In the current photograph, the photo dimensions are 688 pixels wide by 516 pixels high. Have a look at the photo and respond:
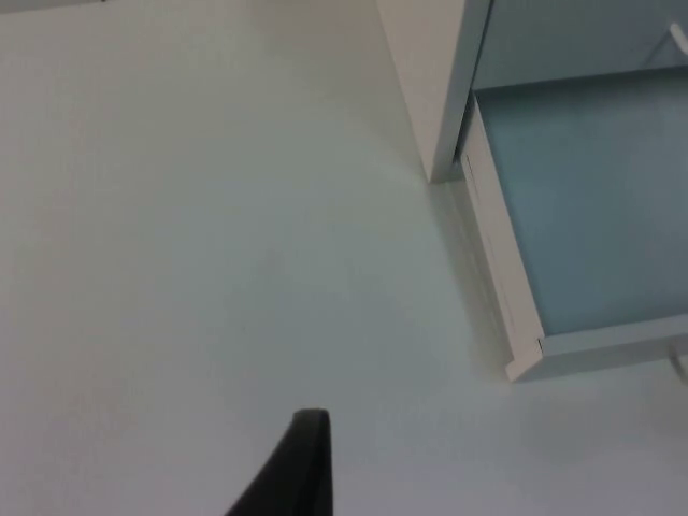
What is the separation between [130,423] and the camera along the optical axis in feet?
1.42

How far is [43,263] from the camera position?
490mm

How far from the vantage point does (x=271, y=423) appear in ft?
1.42

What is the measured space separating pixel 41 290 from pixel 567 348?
36.1 centimetres

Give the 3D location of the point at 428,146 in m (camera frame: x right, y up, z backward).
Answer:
(0.061, 0.095, -0.506)

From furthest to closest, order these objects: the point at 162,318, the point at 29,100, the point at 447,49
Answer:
the point at 29,100 → the point at 162,318 → the point at 447,49

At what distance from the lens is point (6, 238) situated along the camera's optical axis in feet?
1.64

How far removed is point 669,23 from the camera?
413 millimetres

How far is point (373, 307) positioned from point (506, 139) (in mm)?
162

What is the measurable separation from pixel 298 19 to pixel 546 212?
0.30 meters

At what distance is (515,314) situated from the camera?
0.44 meters

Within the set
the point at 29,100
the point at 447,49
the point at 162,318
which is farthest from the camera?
the point at 29,100

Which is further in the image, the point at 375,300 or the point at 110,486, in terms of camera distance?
the point at 375,300

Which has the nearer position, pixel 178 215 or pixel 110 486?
pixel 110 486

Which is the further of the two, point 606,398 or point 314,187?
point 314,187

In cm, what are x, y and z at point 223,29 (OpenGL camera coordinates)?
(-11.5, 22.2, -61.2)

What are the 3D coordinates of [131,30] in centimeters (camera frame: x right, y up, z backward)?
(-19.9, 22.0, -61.1)

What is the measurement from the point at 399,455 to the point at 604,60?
28.9 centimetres

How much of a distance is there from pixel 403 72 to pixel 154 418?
1.103 feet

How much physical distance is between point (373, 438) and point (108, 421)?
173 mm

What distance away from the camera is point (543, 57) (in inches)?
16.58

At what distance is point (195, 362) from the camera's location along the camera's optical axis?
0.45 metres

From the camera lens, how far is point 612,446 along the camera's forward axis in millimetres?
424
